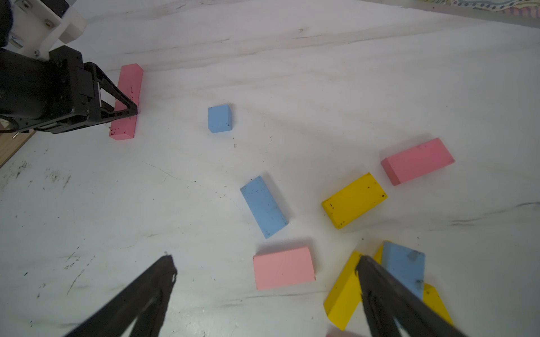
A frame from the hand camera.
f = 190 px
Q: How far in front of the end effector tip, along its axis, is the loose blocks at pixel <354, 201>?
A: Estimated 100 mm.
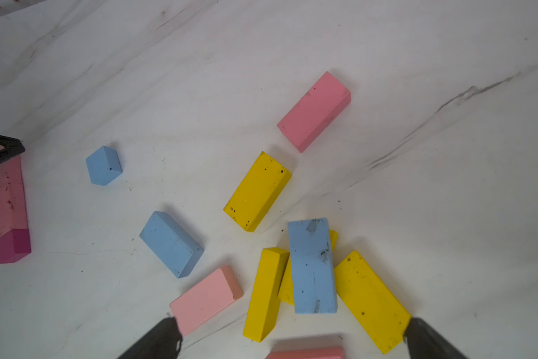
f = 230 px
Q: How far in front of the end effector tip, along its axis, is the light blue oblong brick at pixel <311, 264>?
A: Estimated 66 mm.
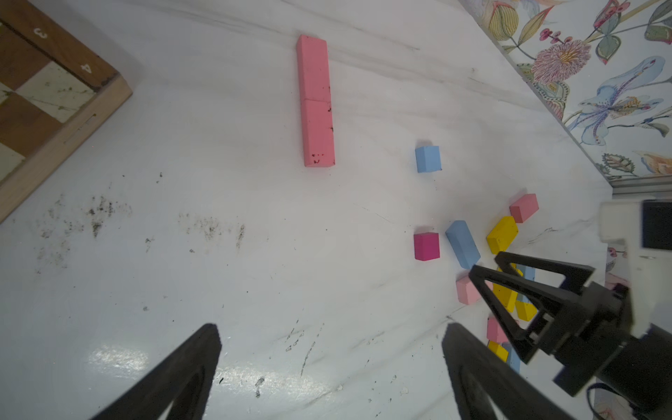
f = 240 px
Q: How far in front of the end effector tip, along its axis, is the brown-and-cream checkered wooden board at pixel <78, 54>?
A: Estimated 108 mm.
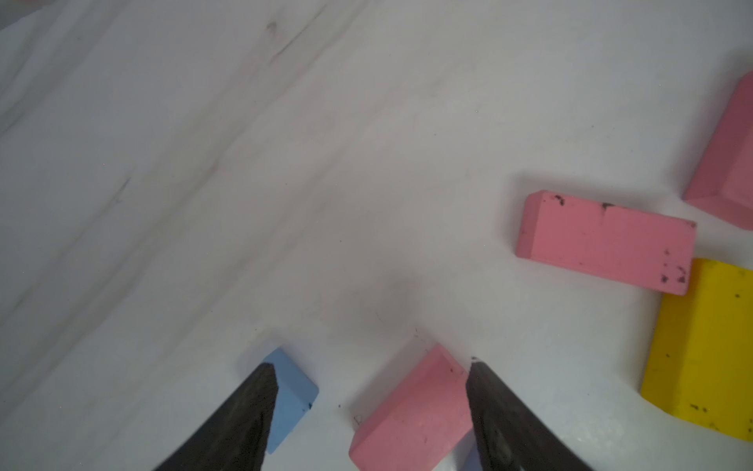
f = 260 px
Q: How far in front of the end effector tip, along its axis, is the pink block at pixel <410, 412>?
A: Estimated 7 mm.
